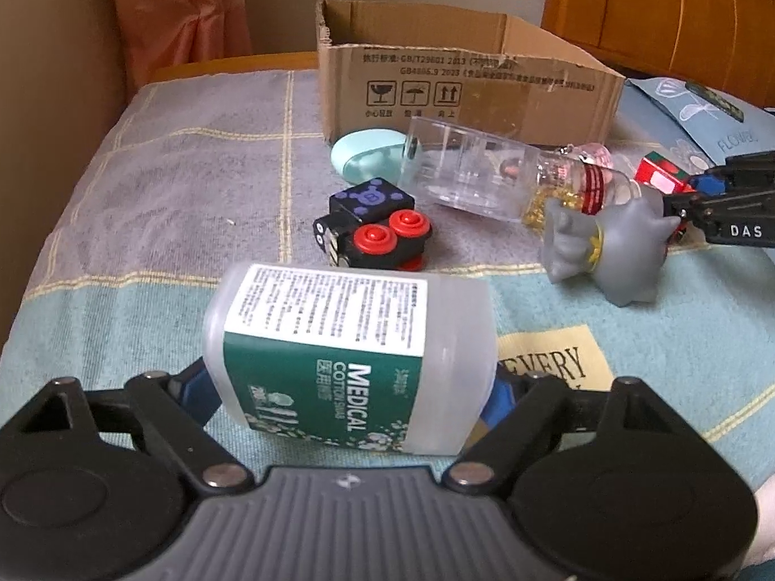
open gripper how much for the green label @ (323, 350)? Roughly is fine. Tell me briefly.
It's about 5cm across.
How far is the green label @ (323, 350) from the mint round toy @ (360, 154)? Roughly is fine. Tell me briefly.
approx 18cm
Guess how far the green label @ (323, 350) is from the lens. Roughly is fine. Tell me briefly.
That's 11cm.
